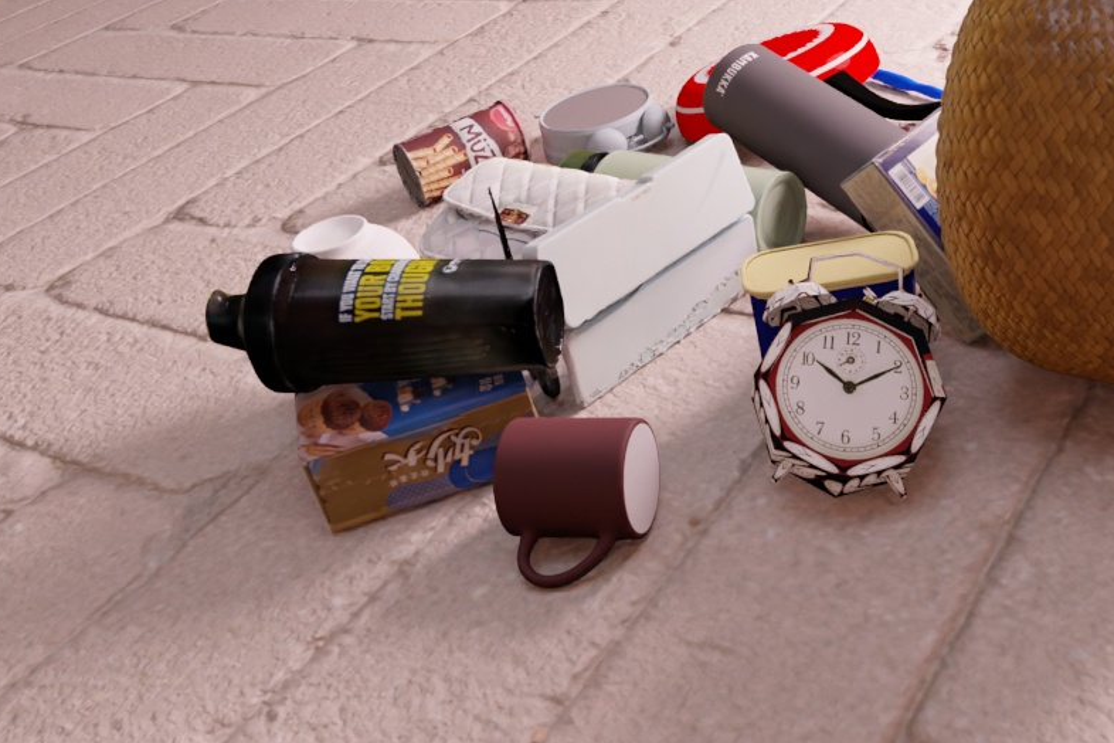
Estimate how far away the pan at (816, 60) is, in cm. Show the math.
Edges: (677, 128), (937, 88)
Actual size across the line of sight ~ 24.8 cm
Size in the image = sqrt((937 - 677)**2 + (128 - 88)**2) = 263 px
Focal length ~ 1300 px
Depth = focal length * actual size / size in the image = 1300 * 24.8 / 263 = 122.6 cm
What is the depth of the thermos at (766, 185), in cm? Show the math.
Edges: (559, 164), (806, 193)
Actual size across the line of sight ~ 21.1 cm
Size in the image = sqrt((806 - 559)**2 + (193 - 164)**2) = 249 px
Depth = focal length * actual size / size in the image = 1300 * 21.1 / 249 = 110.2 cm
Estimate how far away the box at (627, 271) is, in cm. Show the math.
Edges: (727, 137), (576, 406)
Actual size across the line of sight ~ 22.5 cm
Size in the image = sqrt((727 - 576)**2 + (406 - 137)**2) = 308 px
Depth = focal length * actual size / size in the image = 1300 * 22.5 / 308 = 95.0 cm
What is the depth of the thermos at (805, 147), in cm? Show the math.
Edges: (727, 53), (872, 228)
Actual size across the line of sight ~ 18.7 cm
Size in the image = sqrt((872 - 727)**2 + (228 - 53)**2) = 227 px
Depth = focal length * actual size / size in the image = 1300 * 18.7 / 227 = 107.1 cm
